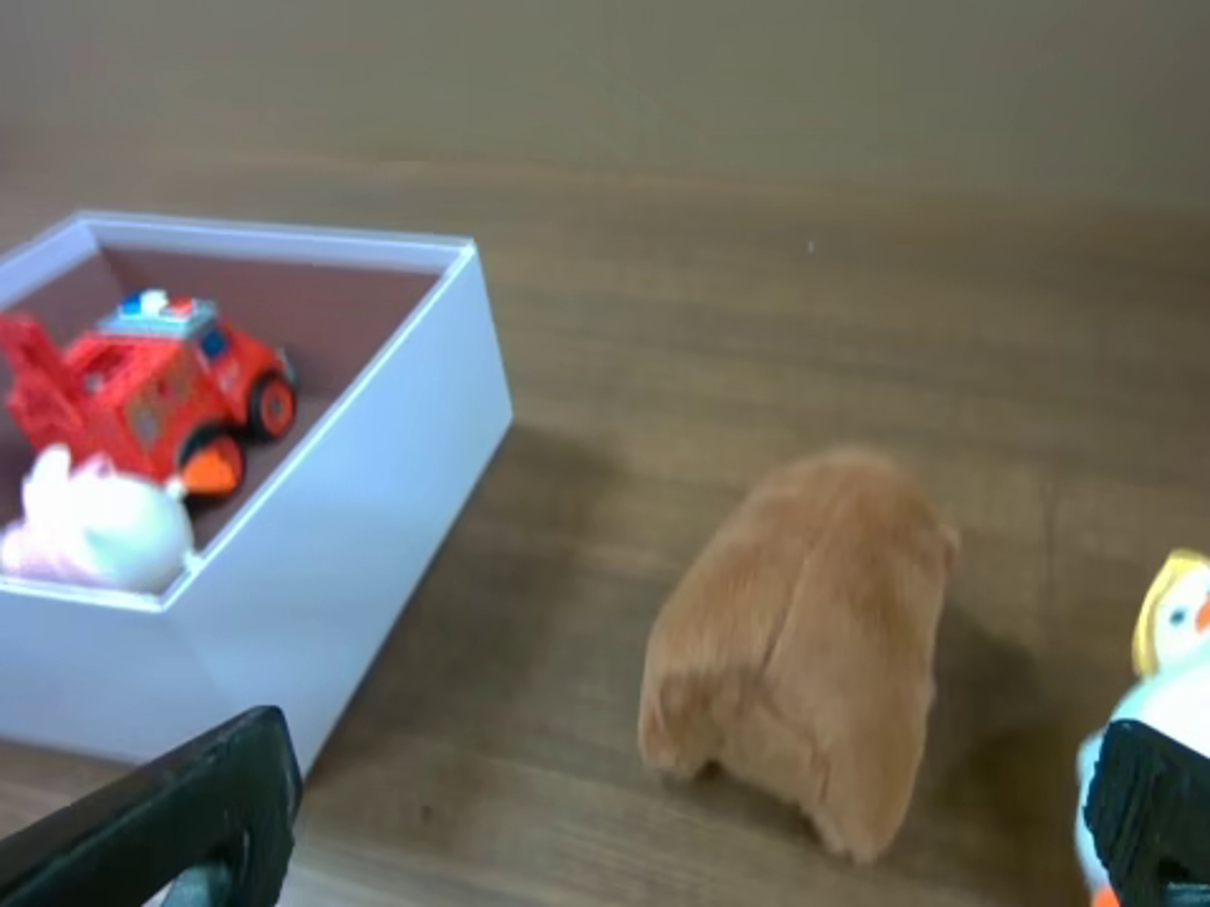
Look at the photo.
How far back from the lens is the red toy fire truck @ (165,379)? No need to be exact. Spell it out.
thirty-one centimetres
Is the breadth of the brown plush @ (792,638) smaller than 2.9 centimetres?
no
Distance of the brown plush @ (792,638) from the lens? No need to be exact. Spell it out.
twenty centimetres
